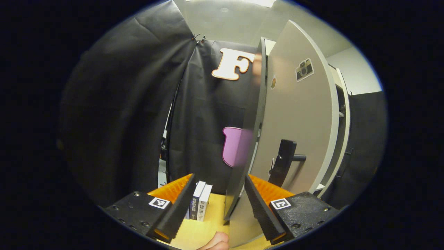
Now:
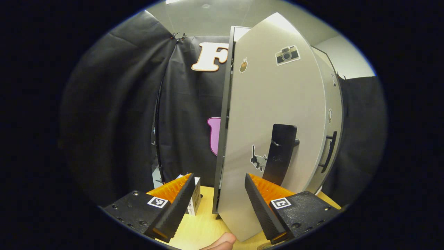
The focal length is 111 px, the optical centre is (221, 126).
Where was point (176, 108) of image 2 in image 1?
[191, 113]
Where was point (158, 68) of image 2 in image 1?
[177, 69]
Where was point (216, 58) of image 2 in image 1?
[237, 67]
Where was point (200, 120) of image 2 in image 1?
[214, 128]
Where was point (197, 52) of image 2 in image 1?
[217, 58]
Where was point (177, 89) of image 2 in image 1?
[195, 93]
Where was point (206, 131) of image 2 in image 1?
[220, 140]
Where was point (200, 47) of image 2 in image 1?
[221, 53]
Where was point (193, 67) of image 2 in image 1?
[213, 73]
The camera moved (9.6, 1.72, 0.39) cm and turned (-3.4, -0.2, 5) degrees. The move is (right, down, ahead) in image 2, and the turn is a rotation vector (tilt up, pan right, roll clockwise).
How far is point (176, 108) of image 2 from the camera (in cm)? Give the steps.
Same point in image 1: (191, 113)
Lens distortion: too large to triangulate
Estimated depth ≈ 65.0 cm
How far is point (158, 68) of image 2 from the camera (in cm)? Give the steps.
Same point in image 1: (177, 69)
Lens distortion: too large to triangulate
Estimated depth ≈ 52.4 cm
